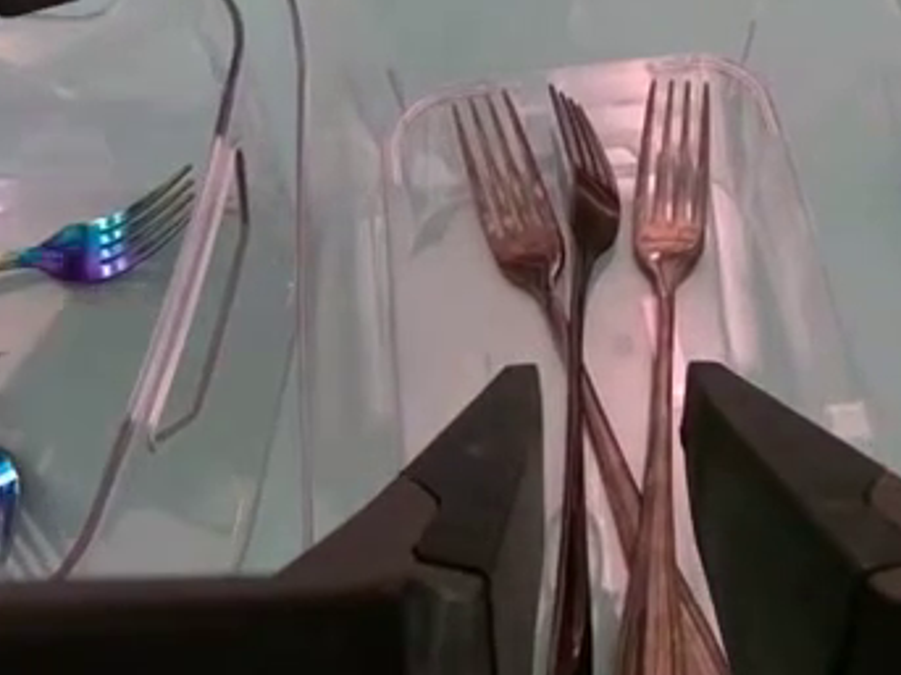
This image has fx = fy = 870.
[INFO] forward gap from the fingertips along the gripper's pointing direction to the dark forks at (592, 253): 0.18 m
